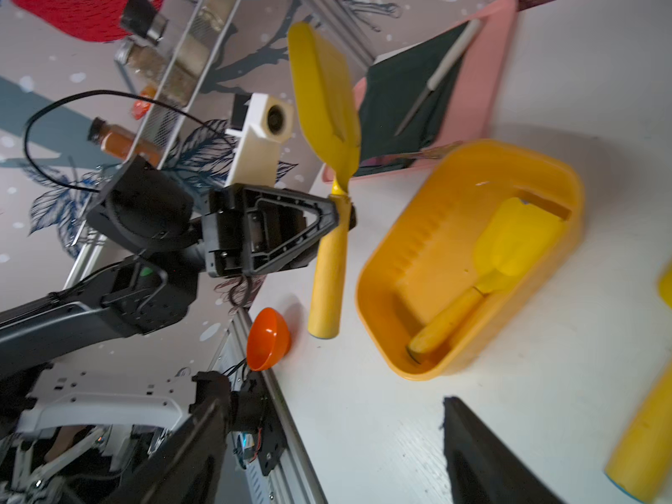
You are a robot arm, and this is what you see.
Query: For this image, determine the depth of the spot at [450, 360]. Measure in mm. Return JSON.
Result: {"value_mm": 259}
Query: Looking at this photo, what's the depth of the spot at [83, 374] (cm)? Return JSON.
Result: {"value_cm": 37.5}
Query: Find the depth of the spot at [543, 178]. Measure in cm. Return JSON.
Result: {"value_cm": 29.9}
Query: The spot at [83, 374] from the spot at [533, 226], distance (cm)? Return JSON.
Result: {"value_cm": 57.7}
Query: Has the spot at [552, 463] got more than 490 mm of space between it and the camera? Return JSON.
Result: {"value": false}
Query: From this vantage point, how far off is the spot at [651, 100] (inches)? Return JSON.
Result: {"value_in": 11.0}
